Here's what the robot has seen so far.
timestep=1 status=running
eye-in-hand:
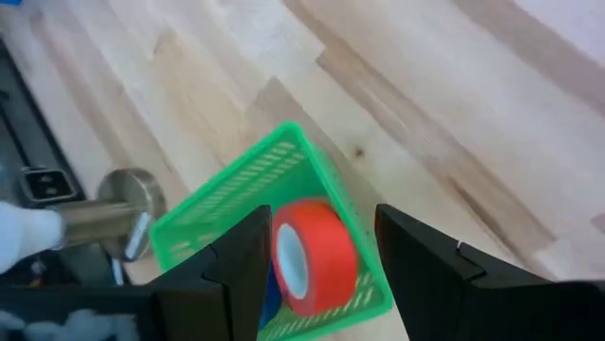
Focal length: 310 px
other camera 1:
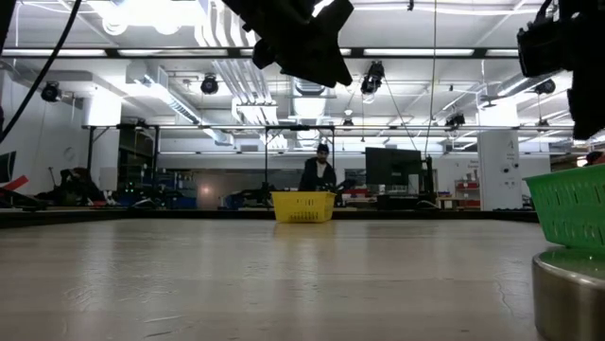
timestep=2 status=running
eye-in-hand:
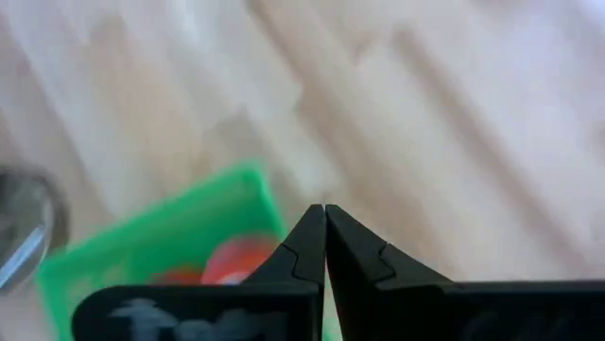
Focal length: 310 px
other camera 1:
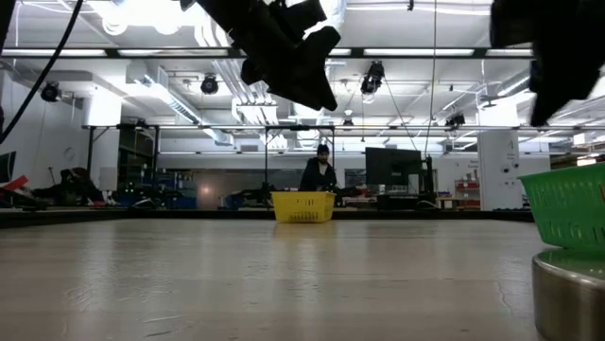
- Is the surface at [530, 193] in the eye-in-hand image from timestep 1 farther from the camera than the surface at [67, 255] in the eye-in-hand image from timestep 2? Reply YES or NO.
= NO
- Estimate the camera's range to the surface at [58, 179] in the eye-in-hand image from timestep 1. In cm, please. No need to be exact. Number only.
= 36
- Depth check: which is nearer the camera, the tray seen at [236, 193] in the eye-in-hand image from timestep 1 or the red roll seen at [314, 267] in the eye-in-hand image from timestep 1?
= red roll
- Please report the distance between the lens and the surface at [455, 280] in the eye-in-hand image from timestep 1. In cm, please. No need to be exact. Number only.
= 6
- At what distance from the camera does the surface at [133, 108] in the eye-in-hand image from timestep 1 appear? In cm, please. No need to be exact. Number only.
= 32
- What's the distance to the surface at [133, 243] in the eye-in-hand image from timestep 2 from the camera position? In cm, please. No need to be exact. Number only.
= 24
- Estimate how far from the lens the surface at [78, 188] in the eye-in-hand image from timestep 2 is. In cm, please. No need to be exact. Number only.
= 25
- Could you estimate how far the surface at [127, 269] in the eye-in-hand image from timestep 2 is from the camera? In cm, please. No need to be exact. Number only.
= 24
